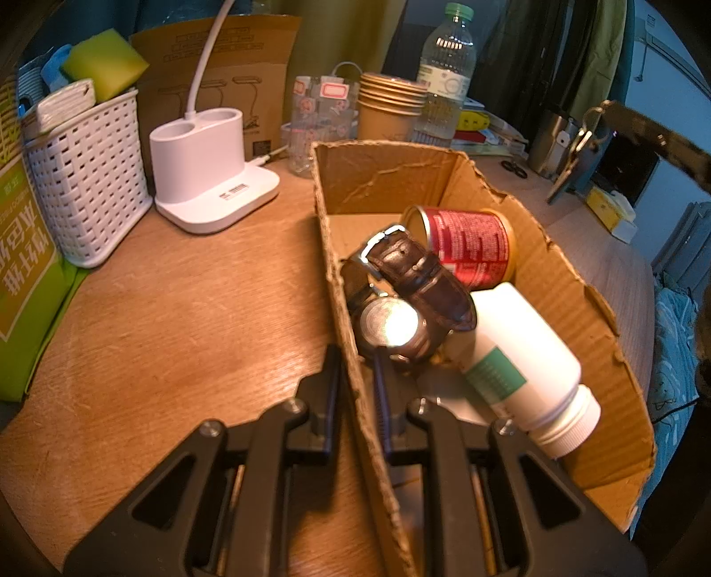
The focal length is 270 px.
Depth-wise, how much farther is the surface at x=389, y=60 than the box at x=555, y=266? 24.5 centimeters
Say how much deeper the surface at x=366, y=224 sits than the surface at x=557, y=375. 13.0 centimeters
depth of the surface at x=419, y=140 29.0 centimeters
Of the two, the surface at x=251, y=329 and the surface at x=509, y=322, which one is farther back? The surface at x=251, y=329
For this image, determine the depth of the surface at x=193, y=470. 4.9 centimeters
